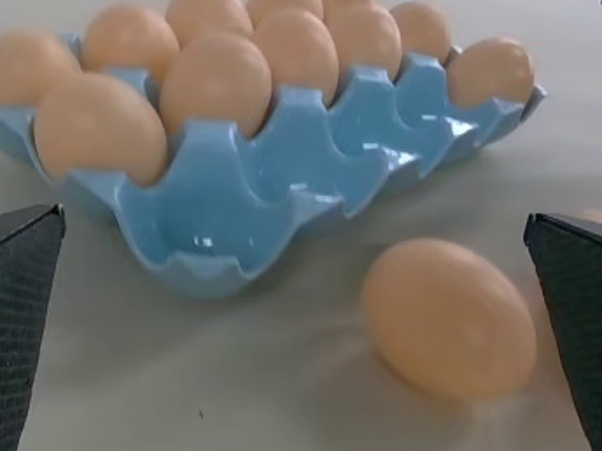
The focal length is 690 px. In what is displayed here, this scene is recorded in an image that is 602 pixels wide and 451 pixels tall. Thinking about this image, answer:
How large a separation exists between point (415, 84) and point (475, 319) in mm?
156

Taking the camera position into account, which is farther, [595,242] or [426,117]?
[426,117]

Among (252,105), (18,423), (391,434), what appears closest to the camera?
(18,423)

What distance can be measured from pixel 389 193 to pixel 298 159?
0.173 feet

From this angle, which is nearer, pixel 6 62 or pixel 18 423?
pixel 18 423

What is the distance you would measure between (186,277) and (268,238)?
3.1 cm

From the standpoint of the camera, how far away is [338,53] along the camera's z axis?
296 millimetres

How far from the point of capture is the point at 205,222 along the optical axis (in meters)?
0.217

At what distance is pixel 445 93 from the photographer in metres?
0.318

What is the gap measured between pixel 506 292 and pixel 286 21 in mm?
141

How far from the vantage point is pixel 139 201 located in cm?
21.0

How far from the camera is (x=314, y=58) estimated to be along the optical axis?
26.9cm

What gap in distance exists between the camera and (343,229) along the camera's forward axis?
262mm

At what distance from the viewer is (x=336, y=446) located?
180 millimetres

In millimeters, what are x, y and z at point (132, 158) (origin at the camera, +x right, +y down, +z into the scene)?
(-52, -21, 211)

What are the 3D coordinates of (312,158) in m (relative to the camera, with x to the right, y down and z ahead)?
(0.004, -0.025, 0.254)

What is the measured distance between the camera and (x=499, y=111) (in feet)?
0.992

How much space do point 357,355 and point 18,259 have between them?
0.460ft

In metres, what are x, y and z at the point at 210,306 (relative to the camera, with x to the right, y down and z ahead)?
(-0.028, 0.025, 0.213)

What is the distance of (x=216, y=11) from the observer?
0.911ft

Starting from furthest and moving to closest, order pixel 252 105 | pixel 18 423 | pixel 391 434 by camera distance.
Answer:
pixel 252 105, pixel 391 434, pixel 18 423

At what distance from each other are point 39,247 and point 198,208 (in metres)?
0.128
